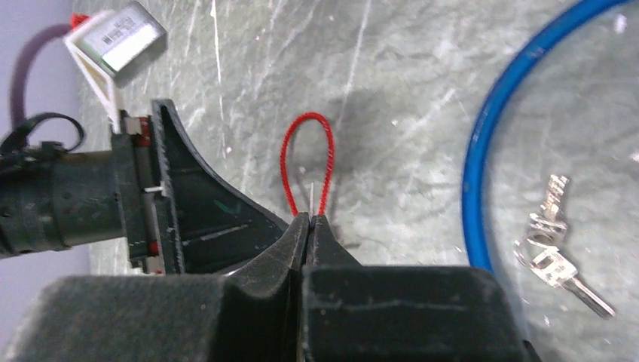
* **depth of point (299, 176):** 11.9 inches
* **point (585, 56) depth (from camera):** 6.8 inches
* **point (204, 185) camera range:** 7.5 inches
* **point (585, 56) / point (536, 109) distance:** 1.3 inches
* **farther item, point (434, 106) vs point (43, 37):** point (43, 37)
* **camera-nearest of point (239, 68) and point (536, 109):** point (536, 109)
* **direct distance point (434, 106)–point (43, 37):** 32.8 inches
